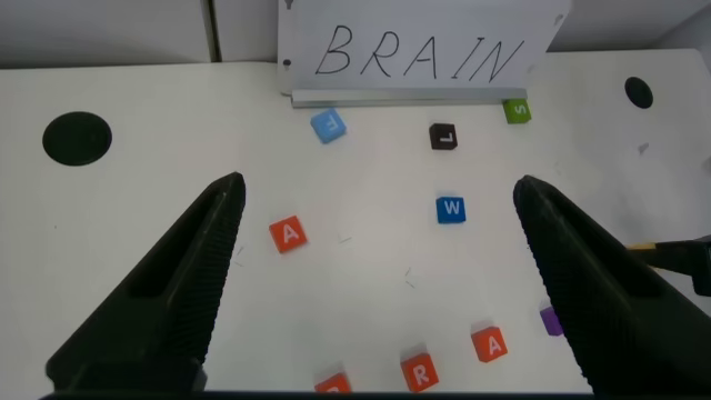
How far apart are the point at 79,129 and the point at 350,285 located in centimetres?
32.0

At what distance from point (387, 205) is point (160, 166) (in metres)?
0.25

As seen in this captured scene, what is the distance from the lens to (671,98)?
0.61 m

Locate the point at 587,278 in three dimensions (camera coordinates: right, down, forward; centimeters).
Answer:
(5.3, 1.8, 7.9)

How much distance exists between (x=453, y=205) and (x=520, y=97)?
0.658 ft

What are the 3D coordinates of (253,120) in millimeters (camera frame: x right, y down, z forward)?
(-108, -89, 408)

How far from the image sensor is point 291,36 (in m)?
0.36

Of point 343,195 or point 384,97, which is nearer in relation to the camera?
point 343,195

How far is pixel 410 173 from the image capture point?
0.44 m

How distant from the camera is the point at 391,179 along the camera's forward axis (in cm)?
43.2

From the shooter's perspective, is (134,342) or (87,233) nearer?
(134,342)

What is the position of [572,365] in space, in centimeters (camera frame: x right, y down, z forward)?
(27.0, 20.1, 42.8)

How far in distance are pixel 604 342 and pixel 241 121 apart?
39.1cm

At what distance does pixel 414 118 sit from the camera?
463mm

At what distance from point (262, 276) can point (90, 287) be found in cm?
15.4

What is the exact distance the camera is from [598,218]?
0.50 metres

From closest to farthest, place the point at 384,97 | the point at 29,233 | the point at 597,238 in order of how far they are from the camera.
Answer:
the point at 597,238 < the point at 29,233 < the point at 384,97

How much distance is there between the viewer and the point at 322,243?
0.39 metres

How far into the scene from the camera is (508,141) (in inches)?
19.37

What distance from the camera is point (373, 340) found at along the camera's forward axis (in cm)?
37.6

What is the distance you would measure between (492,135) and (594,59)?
0.27m

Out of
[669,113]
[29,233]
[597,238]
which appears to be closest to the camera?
[597,238]

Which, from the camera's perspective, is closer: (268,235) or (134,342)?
(134,342)
